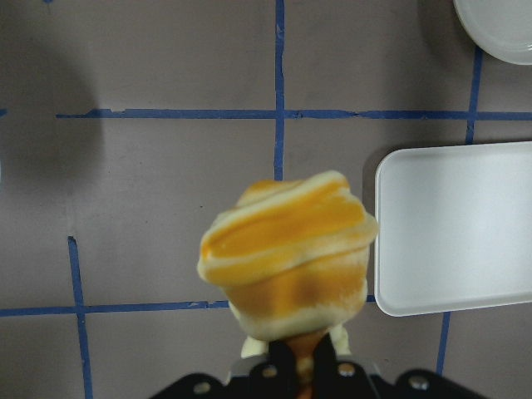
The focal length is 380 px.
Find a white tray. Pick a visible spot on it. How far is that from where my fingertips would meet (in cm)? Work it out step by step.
Where the fingertips would meet: at (297, 341), depth ≈ 16.0 cm
White tray: at (453, 205), depth ≈ 49.2 cm
Ahead = object depth - fingertip depth = 49.2 - 16.0 = 33.2 cm
Right of the fingertips ≈ 22.3 cm
Down from the fingertips ≈ -4.9 cm
Straight-line distance = sqrt(ahead^2 + right^2 + down^2) = sqrt(33.2^2 + 22.3^2 + (-4.9)^2) = 40.3 cm
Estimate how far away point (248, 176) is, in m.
0.460
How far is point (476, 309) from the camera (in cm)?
53.1
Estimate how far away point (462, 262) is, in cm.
51.1
